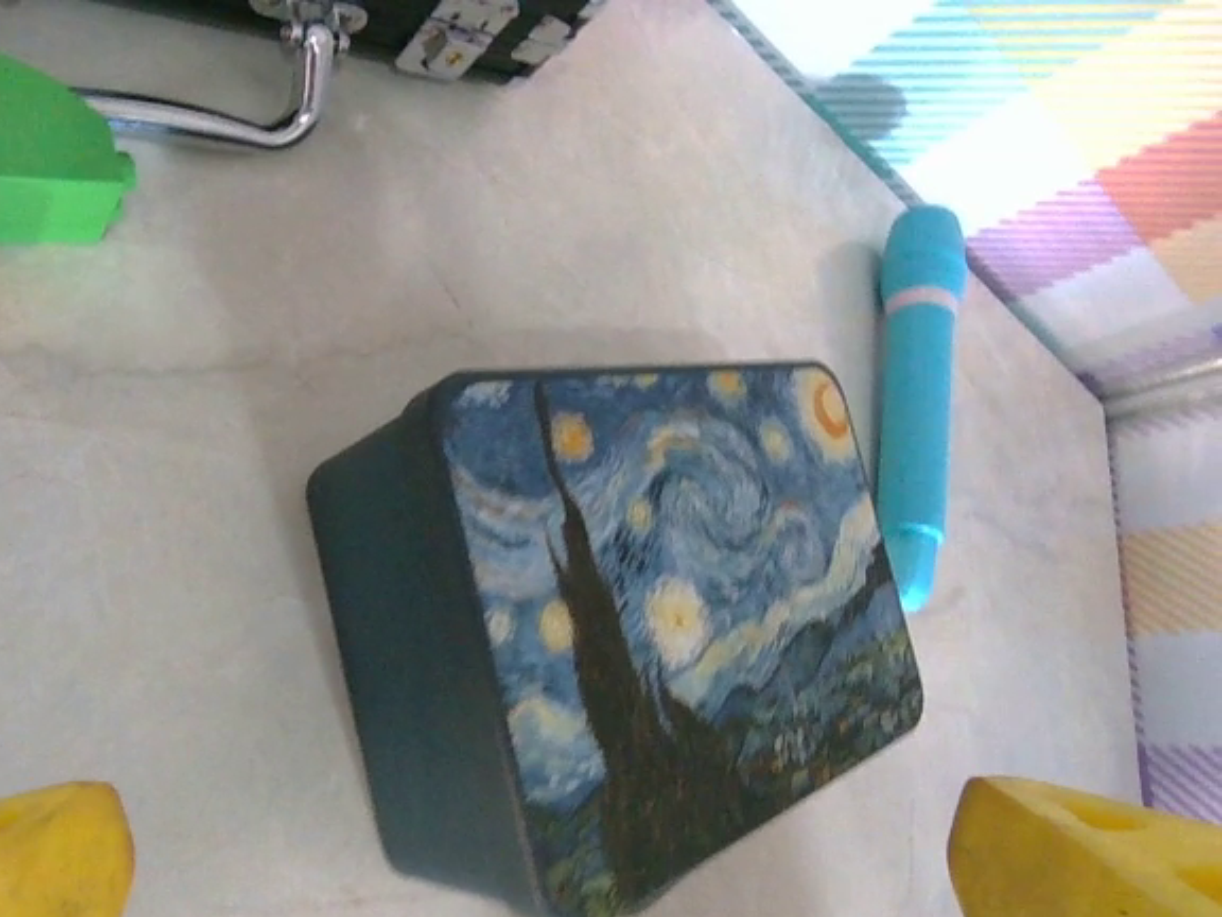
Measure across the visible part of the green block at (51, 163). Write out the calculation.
Actual size ≈ 3.9 cm
Edge pixels: (39, 70), (62, 243)
Apparent size = √((62 − 39)² + (243 − 70)²) = 175 px
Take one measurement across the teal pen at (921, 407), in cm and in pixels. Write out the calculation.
Actual size ≈ 3.8 cm
Edge pixels: (876, 403), (952, 410)
Apparent size = √((952 − 876)² + (410 − 403)²) = 76 px
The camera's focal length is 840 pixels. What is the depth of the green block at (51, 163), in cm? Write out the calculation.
Depth = focal length × actual size ÷ apparent size = 840 × 3.9 ÷ 175 = 18.7 cm
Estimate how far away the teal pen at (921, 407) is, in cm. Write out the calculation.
Depth = focal length × actual size ÷ apparent size = 840 × 3.8 ÷ 76 = 42.0 cm
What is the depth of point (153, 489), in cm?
21.7
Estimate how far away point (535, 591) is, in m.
0.19
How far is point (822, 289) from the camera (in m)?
0.45
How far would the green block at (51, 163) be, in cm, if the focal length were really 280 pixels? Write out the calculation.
Depth = focal length × actual size ÷ apparent size = 280 × 3.9 ÷ 175 = 6.2 cm
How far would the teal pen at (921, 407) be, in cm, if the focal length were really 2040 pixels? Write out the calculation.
Depth = focal length × actual size ÷ apparent size = 2040 × 3.8 ÷ 76 = 102.0 cm
